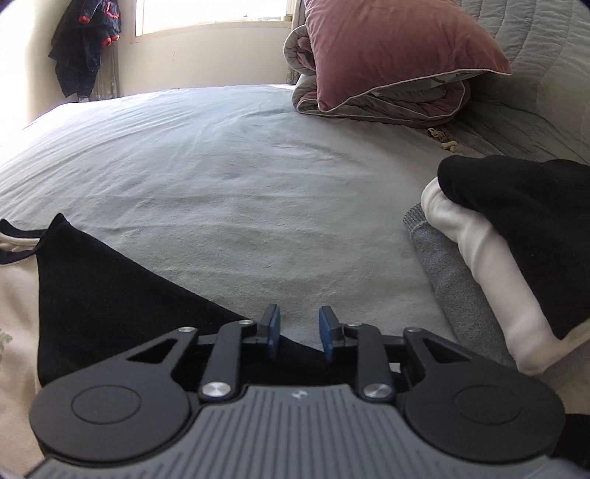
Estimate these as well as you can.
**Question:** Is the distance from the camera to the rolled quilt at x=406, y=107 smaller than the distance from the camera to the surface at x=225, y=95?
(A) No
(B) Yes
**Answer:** B

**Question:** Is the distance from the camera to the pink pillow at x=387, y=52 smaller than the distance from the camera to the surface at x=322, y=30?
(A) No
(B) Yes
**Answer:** B

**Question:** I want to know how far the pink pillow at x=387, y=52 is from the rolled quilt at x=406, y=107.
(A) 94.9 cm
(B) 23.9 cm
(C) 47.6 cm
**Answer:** B

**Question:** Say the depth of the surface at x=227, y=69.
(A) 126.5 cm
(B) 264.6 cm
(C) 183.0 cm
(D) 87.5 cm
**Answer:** C

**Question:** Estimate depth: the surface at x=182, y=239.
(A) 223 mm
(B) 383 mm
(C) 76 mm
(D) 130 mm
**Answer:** A

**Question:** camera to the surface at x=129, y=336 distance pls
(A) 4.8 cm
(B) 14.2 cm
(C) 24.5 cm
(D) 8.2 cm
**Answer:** B

